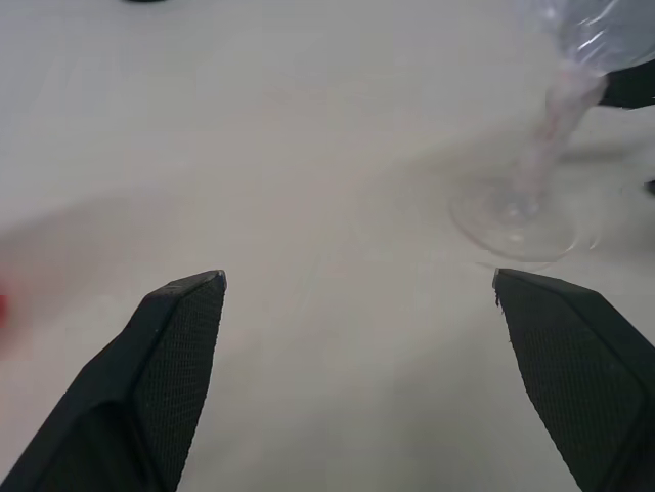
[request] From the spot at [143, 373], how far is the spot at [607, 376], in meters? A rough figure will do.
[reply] 0.07 meters
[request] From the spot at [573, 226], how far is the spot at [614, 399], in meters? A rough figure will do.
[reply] 0.20 meters
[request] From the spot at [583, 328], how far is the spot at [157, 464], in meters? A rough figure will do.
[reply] 0.07 meters
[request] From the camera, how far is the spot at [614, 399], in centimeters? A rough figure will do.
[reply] 6 centimeters
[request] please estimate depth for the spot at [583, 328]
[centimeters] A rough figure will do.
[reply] 7 centimeters
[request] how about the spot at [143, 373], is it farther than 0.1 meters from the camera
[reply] no
